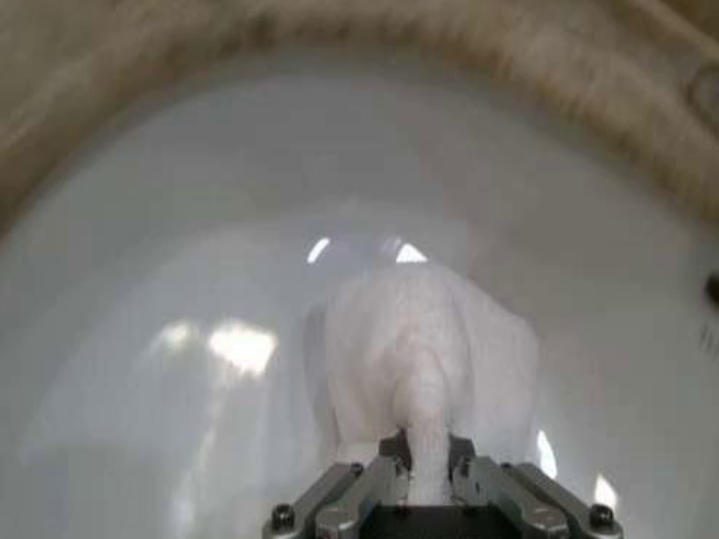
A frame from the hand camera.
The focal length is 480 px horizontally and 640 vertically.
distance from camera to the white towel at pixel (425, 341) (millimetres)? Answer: 218 mm
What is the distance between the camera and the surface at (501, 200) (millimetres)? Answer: 302 mm
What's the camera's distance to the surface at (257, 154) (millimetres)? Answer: 273 mm
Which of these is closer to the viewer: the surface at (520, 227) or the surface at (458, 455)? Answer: The surface at (458, 455)
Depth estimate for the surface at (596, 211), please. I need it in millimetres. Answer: 276 mm
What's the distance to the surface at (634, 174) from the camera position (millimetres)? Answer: 253 mm
